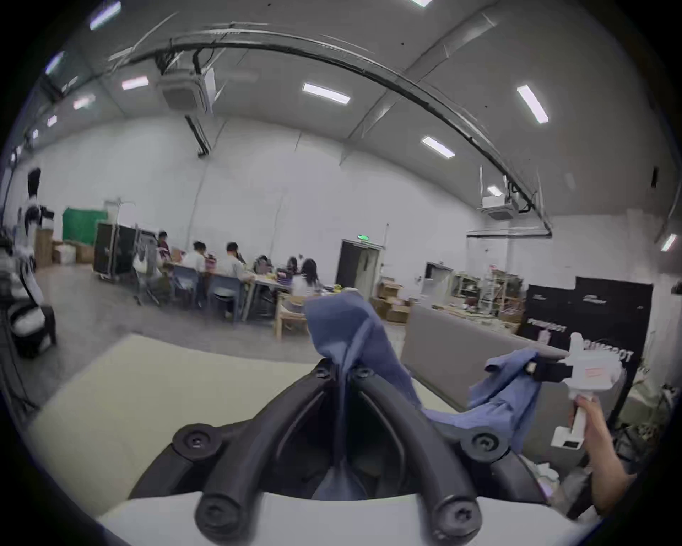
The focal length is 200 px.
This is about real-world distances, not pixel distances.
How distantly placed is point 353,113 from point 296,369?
5.987 meters

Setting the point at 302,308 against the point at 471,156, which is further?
the point at 471,156

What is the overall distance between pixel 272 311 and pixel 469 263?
341.06 inches

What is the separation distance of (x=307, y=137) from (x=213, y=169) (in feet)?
10.288

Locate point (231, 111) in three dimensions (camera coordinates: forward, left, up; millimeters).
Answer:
(4303, 3399, 5045)

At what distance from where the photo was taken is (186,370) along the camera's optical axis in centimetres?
79.1

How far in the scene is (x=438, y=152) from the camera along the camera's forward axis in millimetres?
5253

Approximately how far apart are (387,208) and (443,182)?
9.759 ft

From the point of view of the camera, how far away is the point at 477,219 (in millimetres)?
8626

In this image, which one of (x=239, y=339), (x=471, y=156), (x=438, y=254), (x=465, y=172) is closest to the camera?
(x=239, y=339)

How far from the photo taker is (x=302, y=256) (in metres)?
5.899

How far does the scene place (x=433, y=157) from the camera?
18.475 feet

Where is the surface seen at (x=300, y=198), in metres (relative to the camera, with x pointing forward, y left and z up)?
(5.701, 1.227, 2.270)

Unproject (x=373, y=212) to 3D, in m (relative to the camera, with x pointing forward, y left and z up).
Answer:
(6.581, -1.100, 2.098)

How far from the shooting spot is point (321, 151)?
5760 mm

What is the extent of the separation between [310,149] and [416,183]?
13.921 feet

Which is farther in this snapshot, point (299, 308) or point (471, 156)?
point (471, 156)

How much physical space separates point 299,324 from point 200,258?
7.040 ft

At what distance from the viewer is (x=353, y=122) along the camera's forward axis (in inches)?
189.48

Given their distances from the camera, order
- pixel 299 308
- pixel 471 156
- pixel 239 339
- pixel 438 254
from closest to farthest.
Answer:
pixel 239 339 < pixel 299 308 < pixel 471 156 < pixel 438 254

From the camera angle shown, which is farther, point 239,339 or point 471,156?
point 471,156

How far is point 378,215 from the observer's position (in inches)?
262.05

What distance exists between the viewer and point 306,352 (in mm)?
2523
